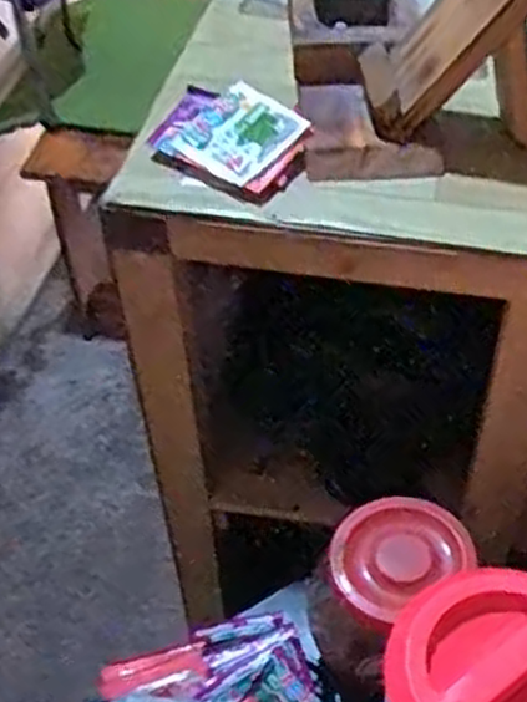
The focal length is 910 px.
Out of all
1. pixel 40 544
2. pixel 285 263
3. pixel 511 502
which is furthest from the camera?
pixel 40 544

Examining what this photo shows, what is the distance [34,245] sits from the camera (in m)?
1.978

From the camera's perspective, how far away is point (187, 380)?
81.2 centimetres

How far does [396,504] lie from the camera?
647 mm

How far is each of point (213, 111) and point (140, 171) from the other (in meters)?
0.067

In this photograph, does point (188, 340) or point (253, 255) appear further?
point (188, 340)

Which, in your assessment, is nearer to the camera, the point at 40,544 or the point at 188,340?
the point at 188,340

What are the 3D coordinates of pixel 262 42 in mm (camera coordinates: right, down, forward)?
(1, -244, 779)

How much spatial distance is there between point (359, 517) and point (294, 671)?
126mm

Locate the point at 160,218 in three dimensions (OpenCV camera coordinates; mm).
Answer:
(-70, -89, 659)

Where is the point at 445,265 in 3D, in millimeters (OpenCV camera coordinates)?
(124, -57, 626)

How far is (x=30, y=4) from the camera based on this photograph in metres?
1.619

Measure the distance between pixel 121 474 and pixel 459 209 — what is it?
1.150 metres

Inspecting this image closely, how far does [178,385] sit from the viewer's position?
81.7cm

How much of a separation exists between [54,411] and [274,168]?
1.207 m

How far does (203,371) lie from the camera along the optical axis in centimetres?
80.1

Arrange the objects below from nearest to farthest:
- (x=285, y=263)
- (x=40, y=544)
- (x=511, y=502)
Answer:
(x=285, y=263) < (x=511, y=502) < (x=40, y=544)

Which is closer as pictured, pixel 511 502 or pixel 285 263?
pixel 285 263

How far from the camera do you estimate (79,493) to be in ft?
5.437

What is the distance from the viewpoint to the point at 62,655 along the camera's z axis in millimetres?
1482

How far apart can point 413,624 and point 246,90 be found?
0.393 m

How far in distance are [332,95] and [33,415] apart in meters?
1.204

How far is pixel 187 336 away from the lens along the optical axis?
0.773 meters
